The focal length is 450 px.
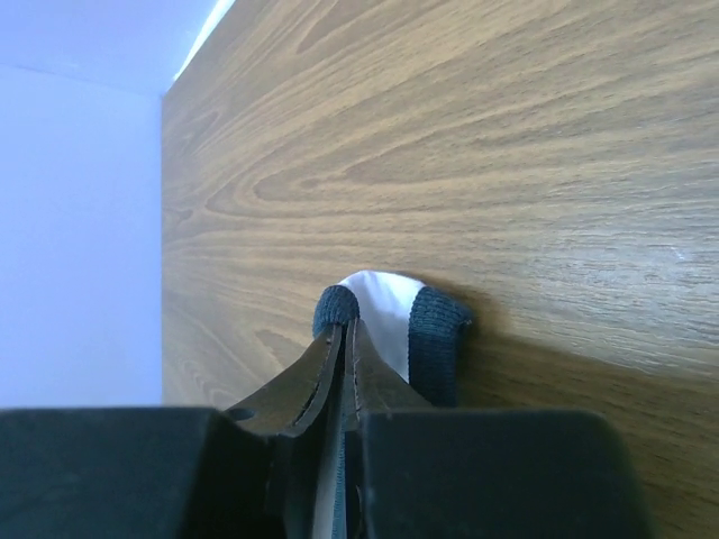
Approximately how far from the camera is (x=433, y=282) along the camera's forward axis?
14.9 centimetres

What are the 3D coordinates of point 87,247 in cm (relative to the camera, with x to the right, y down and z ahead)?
(-36.1, -3.3, 57.9)

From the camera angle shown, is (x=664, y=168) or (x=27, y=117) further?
(x=27, y=117)

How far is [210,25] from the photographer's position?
37.7 centimetres

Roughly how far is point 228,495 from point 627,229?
0.314 feet

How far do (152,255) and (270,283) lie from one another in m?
0.427

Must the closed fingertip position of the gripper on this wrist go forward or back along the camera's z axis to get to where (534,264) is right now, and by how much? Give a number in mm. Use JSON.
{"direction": "back", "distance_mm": 33}

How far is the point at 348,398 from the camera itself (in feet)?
0.279

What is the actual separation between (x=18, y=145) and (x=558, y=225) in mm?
643

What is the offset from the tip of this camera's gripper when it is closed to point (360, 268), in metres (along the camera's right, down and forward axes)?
(0.005, -0.021, 0.037)

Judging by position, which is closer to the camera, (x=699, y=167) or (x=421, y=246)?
(x=699, y=167)

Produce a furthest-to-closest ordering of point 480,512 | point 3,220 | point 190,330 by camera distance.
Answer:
point 3,220, point 190,330, point 480,512

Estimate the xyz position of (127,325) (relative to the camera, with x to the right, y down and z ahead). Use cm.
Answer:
(-32.6, 7.3, 61.4)

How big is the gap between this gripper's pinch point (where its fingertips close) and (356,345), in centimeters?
3.3

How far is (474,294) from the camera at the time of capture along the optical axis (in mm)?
134

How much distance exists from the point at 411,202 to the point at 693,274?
8.9cm

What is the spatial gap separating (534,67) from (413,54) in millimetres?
54

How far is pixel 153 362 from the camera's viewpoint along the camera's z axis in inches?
25.04

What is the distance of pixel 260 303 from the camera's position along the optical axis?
0.284 m

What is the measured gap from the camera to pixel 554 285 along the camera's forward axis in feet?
0.365

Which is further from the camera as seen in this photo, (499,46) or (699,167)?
(499,46)

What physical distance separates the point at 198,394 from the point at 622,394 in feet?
1.325

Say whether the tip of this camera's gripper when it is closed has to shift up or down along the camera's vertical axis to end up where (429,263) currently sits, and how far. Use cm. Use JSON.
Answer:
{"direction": "up", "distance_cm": 2.2}

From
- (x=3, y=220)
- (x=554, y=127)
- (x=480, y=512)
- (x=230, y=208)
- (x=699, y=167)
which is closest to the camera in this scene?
(x=480, y=512)

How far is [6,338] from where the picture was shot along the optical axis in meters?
0.544

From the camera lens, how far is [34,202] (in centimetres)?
54.5

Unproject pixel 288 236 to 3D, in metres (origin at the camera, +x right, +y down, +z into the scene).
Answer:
(-0.041, -0.020, 0.247)
